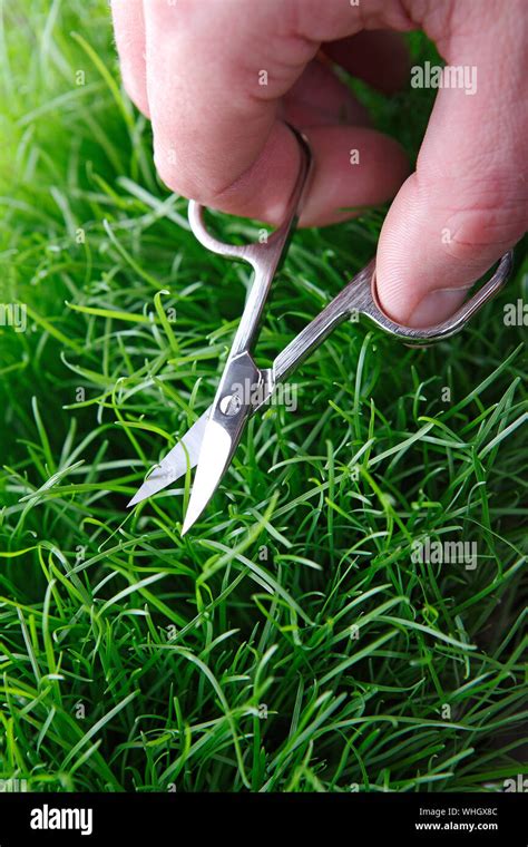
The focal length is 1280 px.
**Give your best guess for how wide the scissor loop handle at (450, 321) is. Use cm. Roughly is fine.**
about 2 cm

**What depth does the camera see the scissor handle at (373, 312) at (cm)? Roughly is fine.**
about 26 cm

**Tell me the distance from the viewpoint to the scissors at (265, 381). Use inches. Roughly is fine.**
about 10 in

